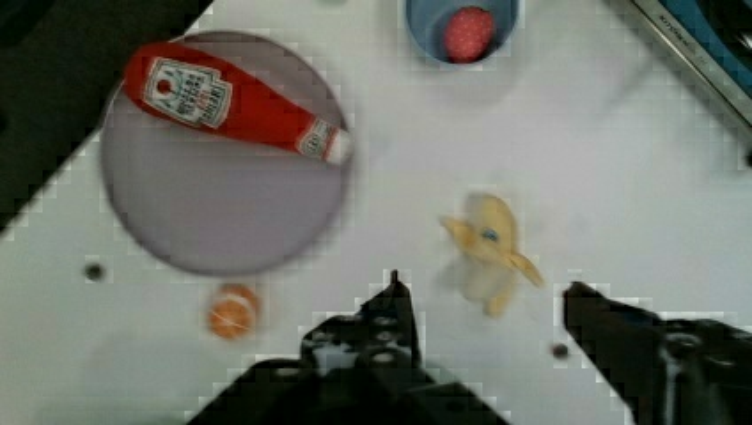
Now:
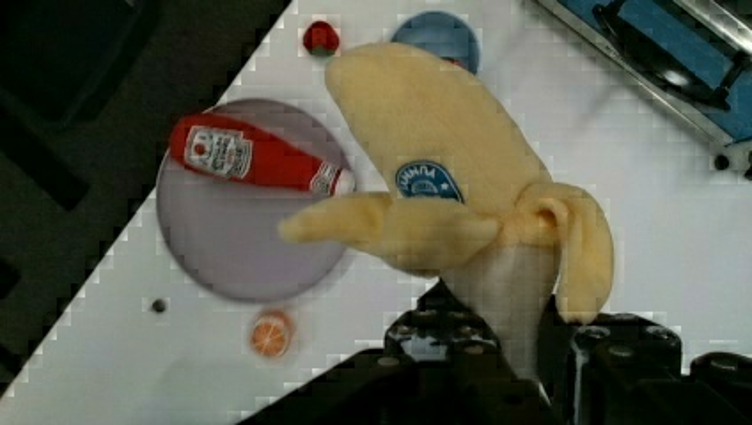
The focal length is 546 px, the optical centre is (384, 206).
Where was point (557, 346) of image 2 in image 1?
on the gripper
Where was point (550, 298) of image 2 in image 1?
moved
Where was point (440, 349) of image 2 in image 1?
on the gripper
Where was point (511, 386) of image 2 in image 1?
on the gripper
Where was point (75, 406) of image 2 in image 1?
out of view
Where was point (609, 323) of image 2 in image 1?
on the gripper
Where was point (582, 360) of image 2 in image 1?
on the gripper
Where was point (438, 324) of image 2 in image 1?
on the gripper
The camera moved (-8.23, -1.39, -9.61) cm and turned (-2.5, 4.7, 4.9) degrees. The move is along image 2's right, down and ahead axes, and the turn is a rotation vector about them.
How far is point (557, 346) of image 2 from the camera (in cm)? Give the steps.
Match in image 1: it moves with the camera, so can't triangulate
Depth by eye ≈ 16.0 cm
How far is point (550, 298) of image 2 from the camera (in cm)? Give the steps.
Match in image 1: it moved, so can't triangulate
Depth by eye ≈ 16.6 cm
